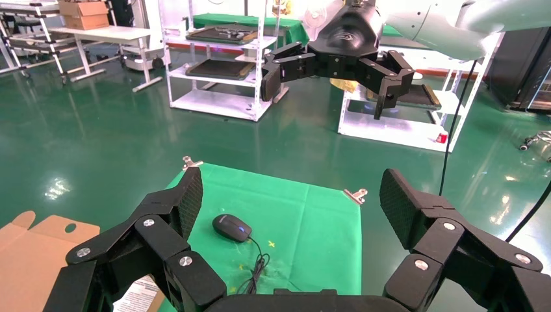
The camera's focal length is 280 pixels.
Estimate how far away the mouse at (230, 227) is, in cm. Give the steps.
Physical size ≈ 5.3 cm
Opposite edges: (226, 237), (236, 217)
Size in the image = sqrt((236 - 226)^2 + (237 - 217)^2) = 22 px
Depth = focal length * physical size / size in the image = 280 * 5.3 / 22 = 67.5 cm
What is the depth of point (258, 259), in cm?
66.0
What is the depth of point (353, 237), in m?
0.74
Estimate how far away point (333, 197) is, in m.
0.86
